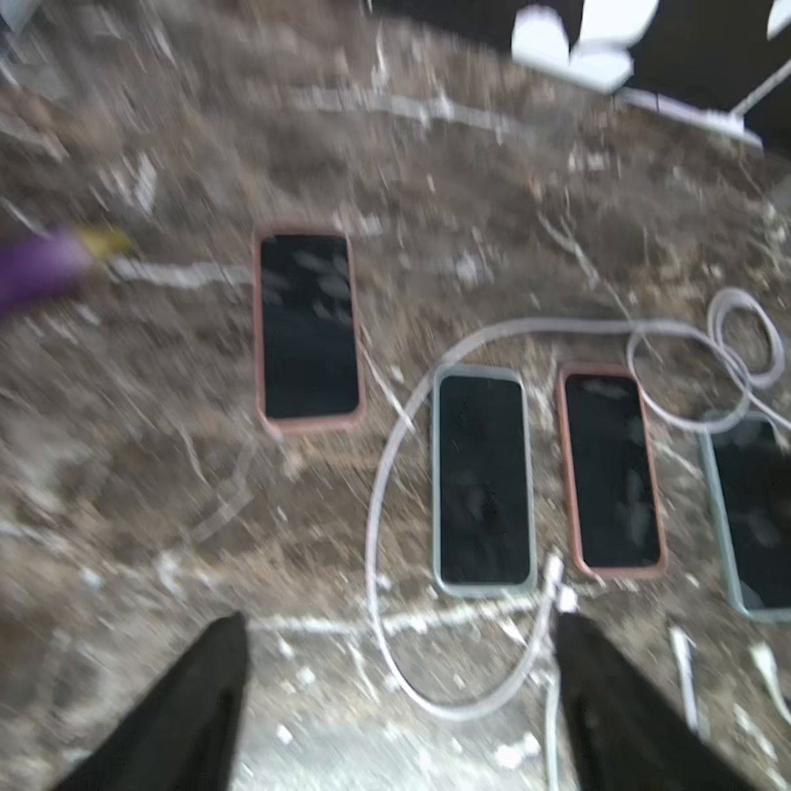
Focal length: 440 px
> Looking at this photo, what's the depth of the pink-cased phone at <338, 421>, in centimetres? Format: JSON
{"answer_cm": 32.3}
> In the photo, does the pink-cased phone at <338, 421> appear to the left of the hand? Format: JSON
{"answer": true}
